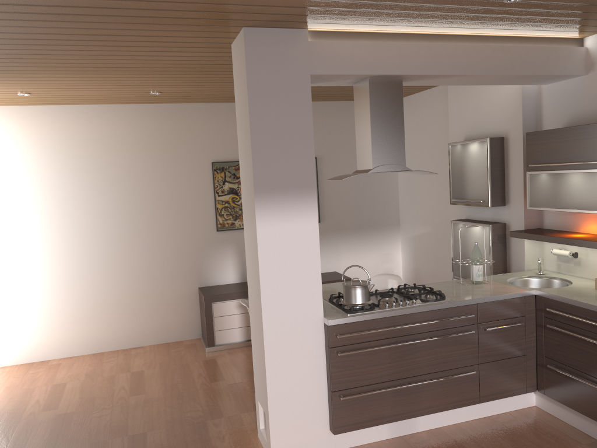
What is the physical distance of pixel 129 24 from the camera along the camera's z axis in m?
2.85

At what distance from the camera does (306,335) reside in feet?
10.8

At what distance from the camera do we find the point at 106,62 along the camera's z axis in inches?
145

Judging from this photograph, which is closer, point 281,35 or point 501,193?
point 281,35

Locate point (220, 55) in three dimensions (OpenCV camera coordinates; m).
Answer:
(-0.56, -1.20, 3.67)

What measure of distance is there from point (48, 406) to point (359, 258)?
12.5 feet

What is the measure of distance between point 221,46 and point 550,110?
265 cm

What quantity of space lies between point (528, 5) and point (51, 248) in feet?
16.2

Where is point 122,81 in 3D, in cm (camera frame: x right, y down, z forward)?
(-150, -121, 439)

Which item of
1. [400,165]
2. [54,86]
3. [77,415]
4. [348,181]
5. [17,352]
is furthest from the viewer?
[348,181]

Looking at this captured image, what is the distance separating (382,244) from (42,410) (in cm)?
419

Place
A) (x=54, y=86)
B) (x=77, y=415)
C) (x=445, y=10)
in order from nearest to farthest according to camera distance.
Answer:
1. (x=445, y=10)
2. (x=77, y=415)
3. (x=54, y=86)

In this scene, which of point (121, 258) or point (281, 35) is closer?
point (281, 35)

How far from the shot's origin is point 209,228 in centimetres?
598

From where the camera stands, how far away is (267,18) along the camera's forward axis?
289 cm

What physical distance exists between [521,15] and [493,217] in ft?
6.68

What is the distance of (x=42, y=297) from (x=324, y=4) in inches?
175

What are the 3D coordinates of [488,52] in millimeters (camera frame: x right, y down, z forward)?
(1299, -1171, 3538)

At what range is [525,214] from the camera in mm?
4334

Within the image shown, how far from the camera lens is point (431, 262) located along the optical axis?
6059 mm

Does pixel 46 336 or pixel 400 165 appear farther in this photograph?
pixel 46 336

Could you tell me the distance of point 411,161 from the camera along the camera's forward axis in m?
6.30

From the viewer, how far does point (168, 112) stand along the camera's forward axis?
576 cm
